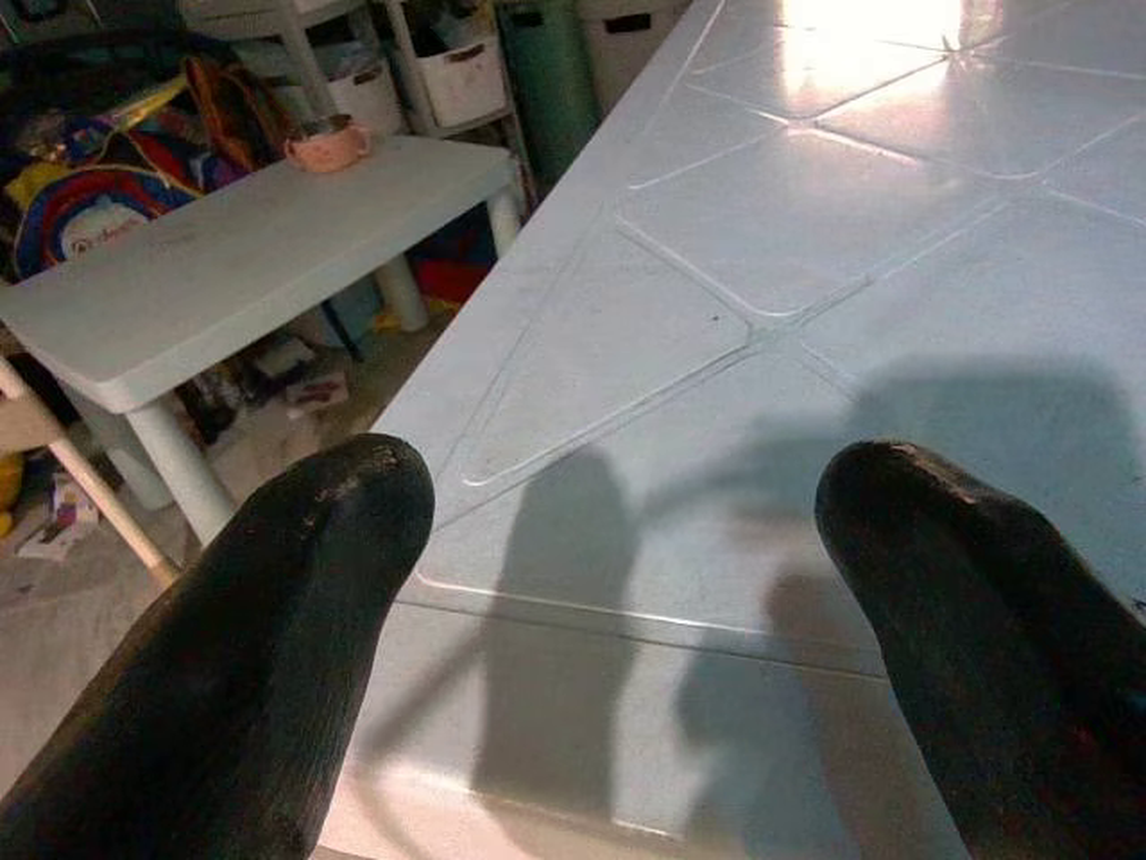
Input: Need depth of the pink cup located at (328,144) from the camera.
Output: approximately 43.3 in
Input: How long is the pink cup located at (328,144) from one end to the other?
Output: approximately 5.2 in
